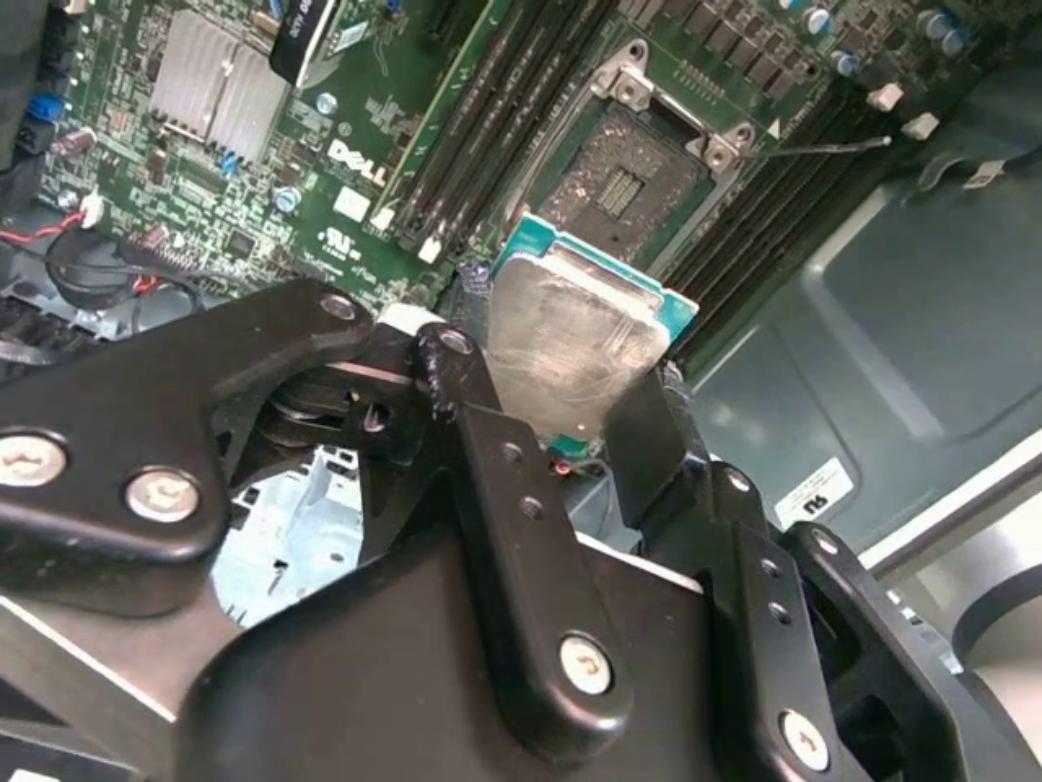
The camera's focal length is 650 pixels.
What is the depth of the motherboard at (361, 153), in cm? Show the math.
Actual size ≈ 35.9 cm
Edges: (51, 153), (906, 153)
Size in pixels = 906 − 51 = 855 px
Distance from the camera = focal length × actual size / size in pixels = 650 × 35.9 / 855 = 27.3 cm
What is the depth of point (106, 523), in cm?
5.5
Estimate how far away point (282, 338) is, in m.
0.09
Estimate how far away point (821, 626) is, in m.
0.10
